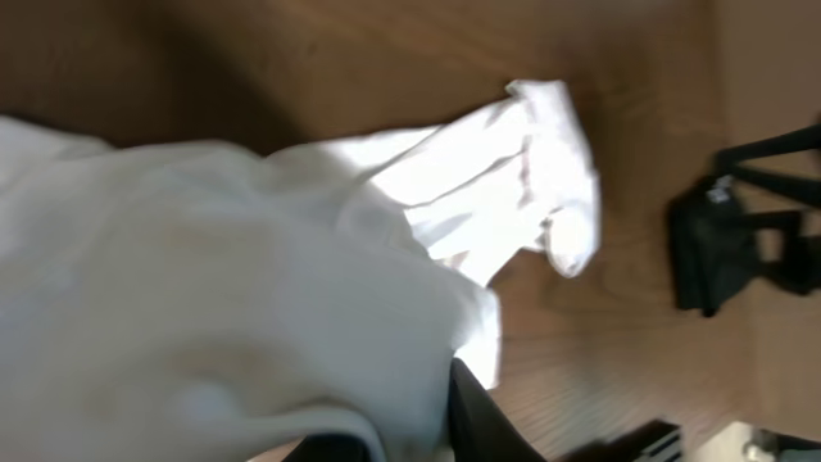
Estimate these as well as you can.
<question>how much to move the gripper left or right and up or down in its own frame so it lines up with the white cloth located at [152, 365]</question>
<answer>left: 11.0 centimetres and down: 5.5 centimetres</answer>
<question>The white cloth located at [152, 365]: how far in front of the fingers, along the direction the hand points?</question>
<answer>6.1 centimetres</answer>
